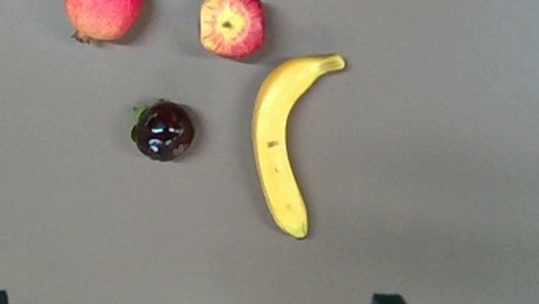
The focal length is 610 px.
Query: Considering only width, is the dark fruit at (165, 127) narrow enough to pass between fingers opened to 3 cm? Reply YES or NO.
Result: NO
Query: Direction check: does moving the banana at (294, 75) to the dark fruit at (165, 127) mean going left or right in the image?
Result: Left
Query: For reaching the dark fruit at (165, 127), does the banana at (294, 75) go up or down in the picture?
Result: Down
